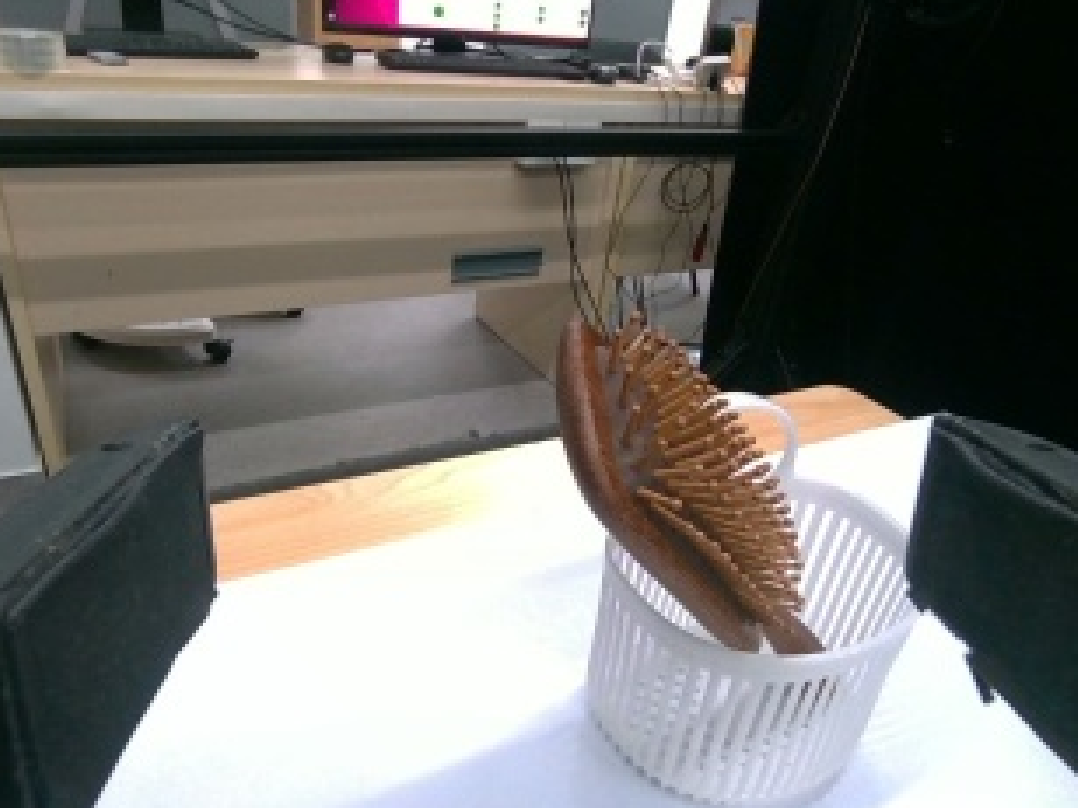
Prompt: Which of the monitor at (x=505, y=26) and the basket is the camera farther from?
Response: The monitor.

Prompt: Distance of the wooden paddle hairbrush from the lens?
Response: 0.217 m.

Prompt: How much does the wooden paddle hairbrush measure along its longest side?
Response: 0.136 m.

